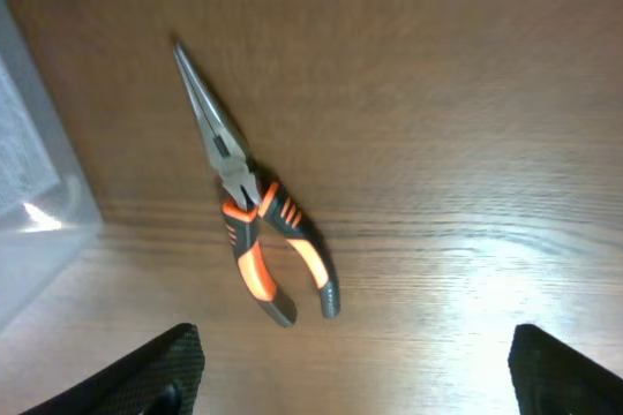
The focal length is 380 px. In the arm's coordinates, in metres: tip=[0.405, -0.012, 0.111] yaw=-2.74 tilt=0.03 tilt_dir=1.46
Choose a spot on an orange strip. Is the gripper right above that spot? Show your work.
Orange strip: at (302, 246)
Spot straight below the gripper: (359, 174)
Error right in the image ≈ -0.031 m
Error up in the image ≈ -0.037 m
Image right, in the arm's axes = (cos(yaw), sin(yaw)) = (cos(-2.74), sin(-2.74)) = (-0.920, -0.391)
Image up, in the arm's axes = (-sin(yaw), cos(yaw)) = (0.391, -0.920)
Move = error right × image right + error up × image up = -0.031 × (-0.920, -0.391) + (-0.037) × (0.391, -0.920) = (0.014, 0.046) m
Target = tip + move = (0.405, -0.012) + (0.014, 0.046) = (0.419, 0.034) m
Distance to move = √(0.014² + 0.046²) = 0.048 m
Lined up (within 0.02 m)? 0.048 ≥ 0.02, so no
